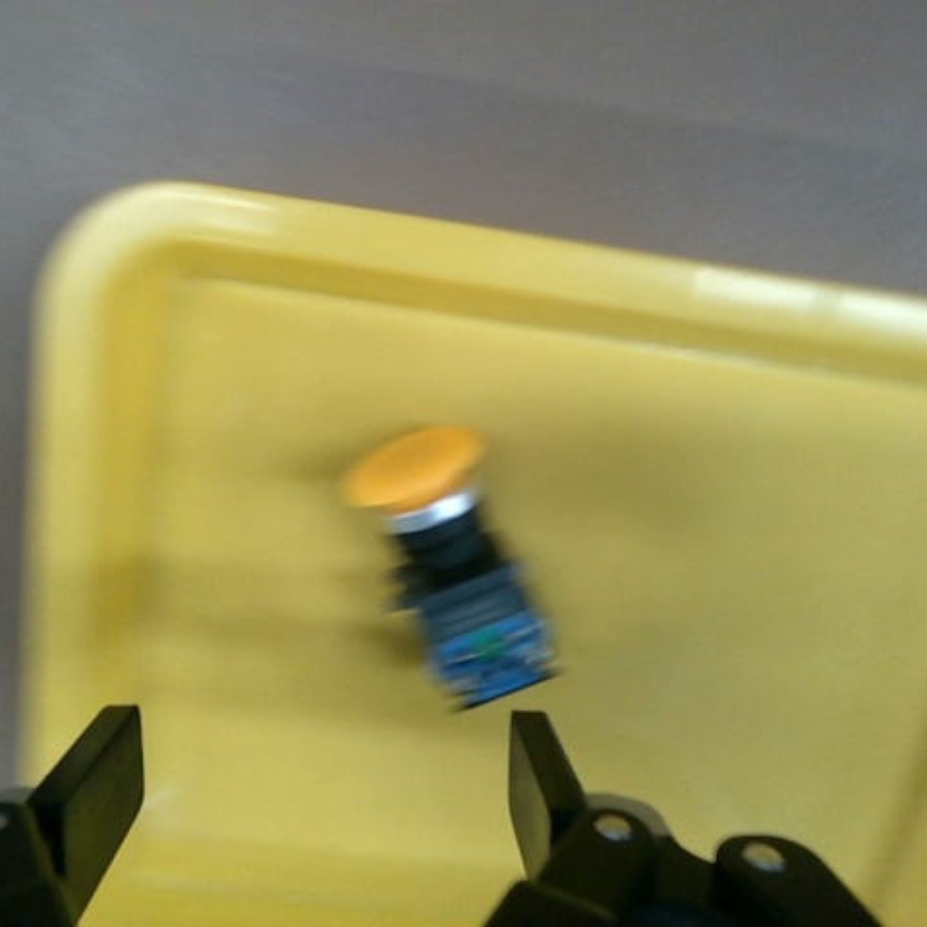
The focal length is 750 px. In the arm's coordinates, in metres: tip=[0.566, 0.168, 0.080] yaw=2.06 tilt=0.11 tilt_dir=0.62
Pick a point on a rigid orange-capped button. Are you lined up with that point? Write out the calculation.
Rigid orange-capped button: pixel (425, 464)
Going straight down, the gripper lands at: (341, 595)
Error right in the picture: about 0.025 m
Error up in the picture: about 0.049 m
Picture right, in the arm's axes = (cos(yaw), sin(yaw)) = (cos(2.06), sin(2.06)) = (-0.470, 0.883)
Picture up, in the arm's axes = (-sin(yaw), cos(yaw)) = (-0.883, -0.470)
Move = error right * picture right + error up * picture up = 0.025 * (-0.470, 0.883) + 0.049 * (-0.883, -0.470) = (-0.055, -0.001) m
New position = tip + move = (0.566, 0.168) + (-0.055, -0.001) = (0.511, 0.167) m
Length of the move = sqrt((-0.055)^2 + (-0.001)^2) = 0.055 m
Lined up (within 0.02 m)? 0.055 >= 0.02, so no
